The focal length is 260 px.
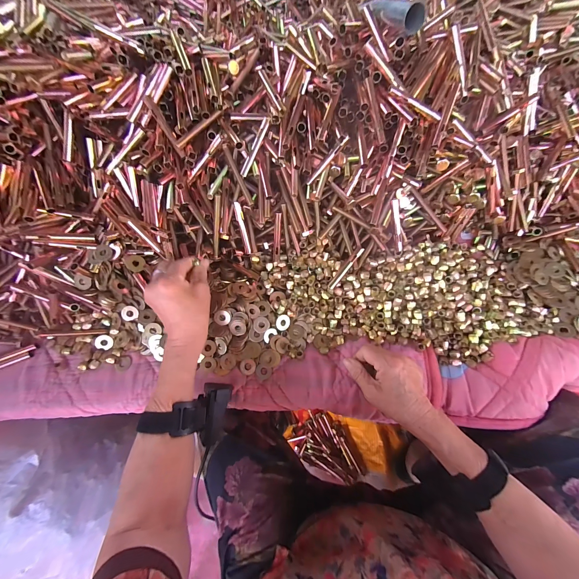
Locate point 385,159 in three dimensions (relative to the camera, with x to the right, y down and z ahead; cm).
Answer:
(14.3, -19.4, 38.4)

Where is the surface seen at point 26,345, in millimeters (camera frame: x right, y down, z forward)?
(-429, 91, 421)

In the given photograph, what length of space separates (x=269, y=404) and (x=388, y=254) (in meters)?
0.308

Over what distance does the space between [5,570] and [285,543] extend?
52.2 cm

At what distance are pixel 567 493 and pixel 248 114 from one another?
670 mm

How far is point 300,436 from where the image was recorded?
31.81 inches

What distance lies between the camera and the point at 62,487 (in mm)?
513

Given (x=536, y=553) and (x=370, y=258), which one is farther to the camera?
(x=370, y=258)

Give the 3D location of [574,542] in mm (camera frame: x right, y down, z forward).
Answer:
(267, 237, 242)

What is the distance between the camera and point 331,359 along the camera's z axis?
409mm

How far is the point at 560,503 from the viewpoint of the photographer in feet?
1.074

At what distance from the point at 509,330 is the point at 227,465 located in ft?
1.543

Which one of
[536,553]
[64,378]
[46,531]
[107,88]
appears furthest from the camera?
[46,531]

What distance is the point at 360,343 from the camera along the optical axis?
405 mm

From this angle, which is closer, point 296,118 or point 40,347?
point 296,118

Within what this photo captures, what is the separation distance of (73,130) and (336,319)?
18.86 inches

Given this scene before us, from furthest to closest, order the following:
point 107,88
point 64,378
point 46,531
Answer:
point 46,531, point 64,378, point 107,88

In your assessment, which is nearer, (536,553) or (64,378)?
(536,553)

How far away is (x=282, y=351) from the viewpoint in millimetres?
412

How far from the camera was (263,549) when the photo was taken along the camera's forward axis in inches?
14.31

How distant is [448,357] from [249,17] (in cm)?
91.3

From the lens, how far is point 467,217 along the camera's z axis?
436 millimetres

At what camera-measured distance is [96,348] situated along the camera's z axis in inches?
16.32
